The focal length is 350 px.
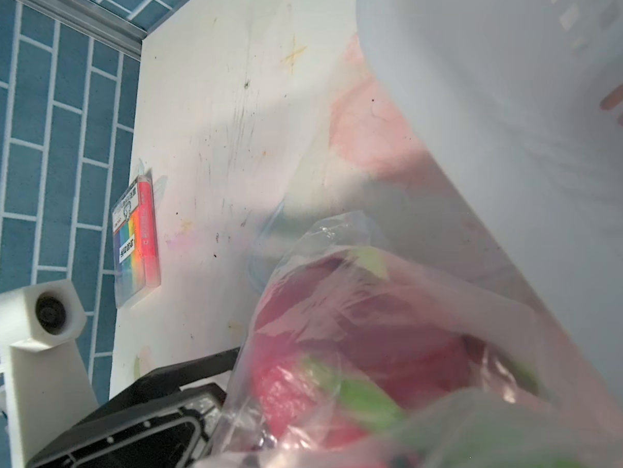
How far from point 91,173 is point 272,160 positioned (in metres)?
0.38

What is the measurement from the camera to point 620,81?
0.15 meters

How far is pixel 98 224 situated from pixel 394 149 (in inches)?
19.60

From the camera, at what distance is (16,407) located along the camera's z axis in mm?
148

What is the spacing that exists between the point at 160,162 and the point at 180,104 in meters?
0.07

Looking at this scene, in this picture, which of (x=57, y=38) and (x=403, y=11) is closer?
(x=403, y=11)

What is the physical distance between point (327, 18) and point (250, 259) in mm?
183

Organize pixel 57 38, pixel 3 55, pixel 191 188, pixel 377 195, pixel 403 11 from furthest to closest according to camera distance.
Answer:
pixel 57 38, pixel 3 55, pixel 191 188, pixel 377 195, pixel 403 11

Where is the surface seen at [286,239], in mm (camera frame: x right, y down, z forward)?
(-19, 5, 272)

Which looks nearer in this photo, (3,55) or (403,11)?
(403,11)

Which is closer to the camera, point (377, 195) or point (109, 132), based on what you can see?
point (377, 195)

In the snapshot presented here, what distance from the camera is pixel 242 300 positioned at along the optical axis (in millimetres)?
300

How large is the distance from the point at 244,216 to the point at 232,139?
76mm

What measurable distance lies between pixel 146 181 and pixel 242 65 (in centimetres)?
19.7

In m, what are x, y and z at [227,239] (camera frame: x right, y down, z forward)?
(-0.078, 0.006, 0.326)

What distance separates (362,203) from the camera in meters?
0.23

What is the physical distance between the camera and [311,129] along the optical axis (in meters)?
0.27

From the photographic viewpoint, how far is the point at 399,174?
213 millimetres

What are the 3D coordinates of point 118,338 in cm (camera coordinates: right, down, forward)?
(-27.1, 13.8, 47.9)

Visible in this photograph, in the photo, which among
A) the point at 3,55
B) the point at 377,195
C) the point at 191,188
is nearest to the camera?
the point at 377,195

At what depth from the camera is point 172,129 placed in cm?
42.9

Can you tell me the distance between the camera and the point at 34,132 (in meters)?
0.49

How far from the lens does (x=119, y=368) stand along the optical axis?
1.526ft
